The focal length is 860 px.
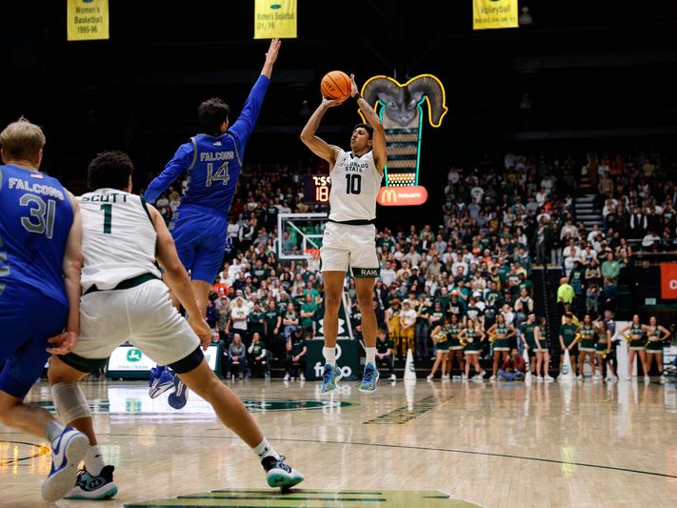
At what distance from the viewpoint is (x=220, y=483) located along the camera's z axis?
4823 millimetres

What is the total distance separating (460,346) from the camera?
19.7 meters

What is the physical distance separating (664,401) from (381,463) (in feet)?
23.9

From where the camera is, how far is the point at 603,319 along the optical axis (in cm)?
2075

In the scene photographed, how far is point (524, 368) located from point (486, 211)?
1017 cm

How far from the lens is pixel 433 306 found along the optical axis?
2091 cm

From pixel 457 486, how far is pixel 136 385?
12.2 m

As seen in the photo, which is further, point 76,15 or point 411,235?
point 411,235

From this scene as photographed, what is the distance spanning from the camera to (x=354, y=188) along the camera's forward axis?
348 inches

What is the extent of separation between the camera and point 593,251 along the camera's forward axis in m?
23.3

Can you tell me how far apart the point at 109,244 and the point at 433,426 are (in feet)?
14.1

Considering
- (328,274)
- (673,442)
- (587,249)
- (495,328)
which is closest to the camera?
(673,442)

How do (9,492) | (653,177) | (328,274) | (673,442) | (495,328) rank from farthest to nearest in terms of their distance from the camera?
(653,177) > (495,328) > (328,274) > (673,442) > (9,492)

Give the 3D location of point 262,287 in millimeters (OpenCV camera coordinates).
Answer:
(-2006, 877, 22740)

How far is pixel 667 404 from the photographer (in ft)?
36.2

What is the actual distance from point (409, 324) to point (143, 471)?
50.8 feet

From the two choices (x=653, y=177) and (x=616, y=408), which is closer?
(x=616, y=408)

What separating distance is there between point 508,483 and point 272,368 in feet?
53.2

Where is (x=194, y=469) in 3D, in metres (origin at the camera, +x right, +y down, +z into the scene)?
(-0.89, 1.33, 5.35)

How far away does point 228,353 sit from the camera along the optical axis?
20.1m

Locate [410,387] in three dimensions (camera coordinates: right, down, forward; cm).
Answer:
(128, 237, 1537)

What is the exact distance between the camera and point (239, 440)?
6748mm

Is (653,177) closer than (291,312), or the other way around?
(291,312)
